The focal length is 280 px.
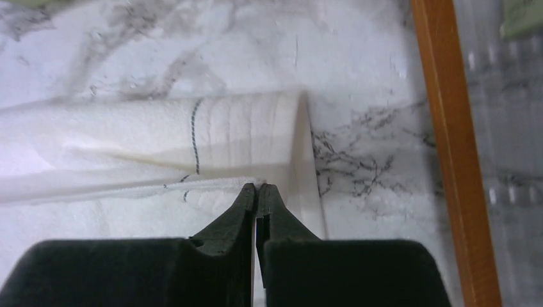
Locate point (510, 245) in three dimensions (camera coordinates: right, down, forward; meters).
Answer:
(0.151, 0.058, 0.175)

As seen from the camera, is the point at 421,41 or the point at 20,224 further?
the point at 20,224

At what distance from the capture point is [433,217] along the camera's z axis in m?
0.18

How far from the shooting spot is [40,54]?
9.51 inches

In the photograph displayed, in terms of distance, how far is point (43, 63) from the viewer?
0.796 feet

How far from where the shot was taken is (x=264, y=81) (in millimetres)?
197

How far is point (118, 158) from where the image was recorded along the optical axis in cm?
23.1

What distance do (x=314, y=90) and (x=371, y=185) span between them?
76mm

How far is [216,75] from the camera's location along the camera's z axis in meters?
0.20

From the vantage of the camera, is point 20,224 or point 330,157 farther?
point 20,224

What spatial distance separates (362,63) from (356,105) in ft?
0.09

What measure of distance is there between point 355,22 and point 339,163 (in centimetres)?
9.3

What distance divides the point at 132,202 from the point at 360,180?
0.19 meters

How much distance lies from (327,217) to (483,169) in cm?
10.4

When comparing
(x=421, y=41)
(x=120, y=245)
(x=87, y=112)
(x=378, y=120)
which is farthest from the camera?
(x=87, y=112)

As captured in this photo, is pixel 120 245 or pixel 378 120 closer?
pixel 120 245

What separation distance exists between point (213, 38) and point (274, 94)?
2.41 inches

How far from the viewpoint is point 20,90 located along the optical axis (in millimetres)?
254

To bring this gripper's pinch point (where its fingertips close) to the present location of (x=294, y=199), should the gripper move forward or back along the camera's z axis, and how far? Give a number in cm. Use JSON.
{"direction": "forward", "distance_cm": 5.3}

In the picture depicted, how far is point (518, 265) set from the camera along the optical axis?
0.18 meters

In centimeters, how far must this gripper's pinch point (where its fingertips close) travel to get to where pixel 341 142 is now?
7.3

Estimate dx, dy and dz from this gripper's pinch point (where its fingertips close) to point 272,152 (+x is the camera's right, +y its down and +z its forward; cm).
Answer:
(0.6, -2.0, 5.0)

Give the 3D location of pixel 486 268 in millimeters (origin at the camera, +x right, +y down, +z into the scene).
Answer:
(125, 67, 161)

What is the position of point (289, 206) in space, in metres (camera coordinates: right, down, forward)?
(0.011, 0.038, 0.203)

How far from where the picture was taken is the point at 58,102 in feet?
0.81

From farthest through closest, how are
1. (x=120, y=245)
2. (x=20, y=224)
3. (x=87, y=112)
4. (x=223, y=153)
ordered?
1. (x=20, y=224)
2. (x=87, y=112)
3. (x=223, y=153)
4. (x=120, y=245)

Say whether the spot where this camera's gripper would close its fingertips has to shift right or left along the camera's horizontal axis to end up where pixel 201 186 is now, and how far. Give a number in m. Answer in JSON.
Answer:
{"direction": "left", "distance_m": 0.051}
